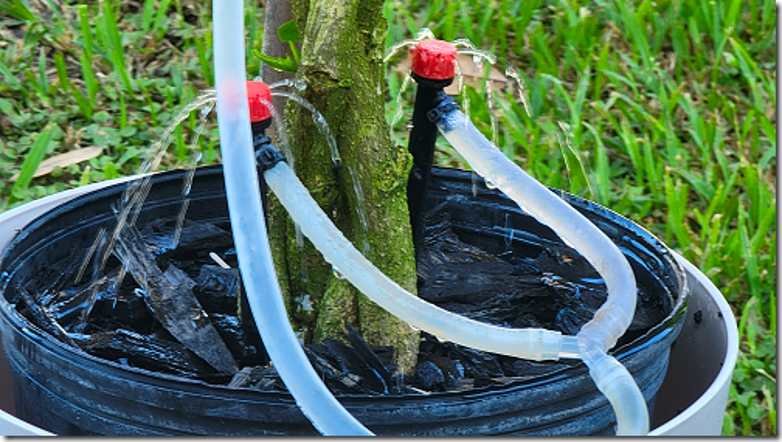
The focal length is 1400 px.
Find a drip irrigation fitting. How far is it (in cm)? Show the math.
Pixel: (422, 126)
Opposite edges: (415, 247), (435, 41)
Size in the image = √((435 − 415)² + (247 − 41)²) = 207 px
Actual size ≈ 6.7 cm
Depth = focal length × actual size ÷ size in the image = 1400 × 6.7 ÷ 207 = 45.3 cm
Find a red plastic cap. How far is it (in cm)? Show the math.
Pixel: (433, 59)
Opposite edges: (410, 53), (452, 61)
Size in the image = √((452 − 410)² + (61 − 53)²) = 43 px
Actual size ≈ 1.4 cm
Depth = focal length × actual size ÷ size in the image = 1400 × 1.4 ÷ 43 = 45.6 cm
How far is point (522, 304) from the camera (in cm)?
49.7
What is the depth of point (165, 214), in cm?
51.9
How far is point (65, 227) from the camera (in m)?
0.49
